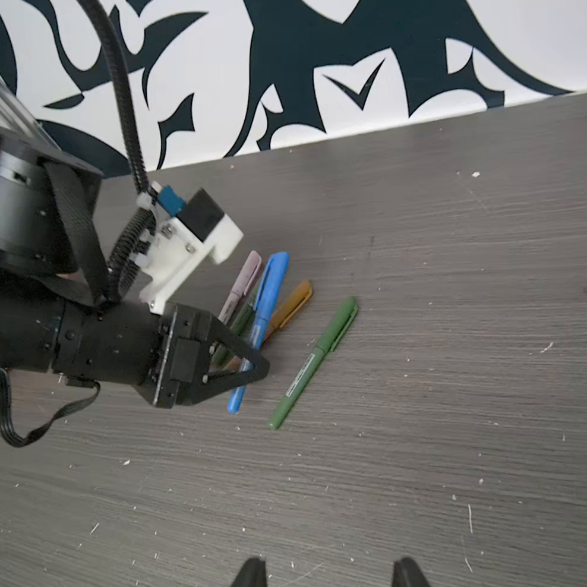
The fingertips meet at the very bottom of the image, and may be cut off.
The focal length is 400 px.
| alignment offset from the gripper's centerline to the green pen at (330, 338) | right: 3 mm, down: 72 mm |
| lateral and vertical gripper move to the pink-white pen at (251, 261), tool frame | left: 88 mm, down: 37 mm |
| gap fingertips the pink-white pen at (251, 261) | 408 mm |
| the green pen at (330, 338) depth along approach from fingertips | 275 mm |
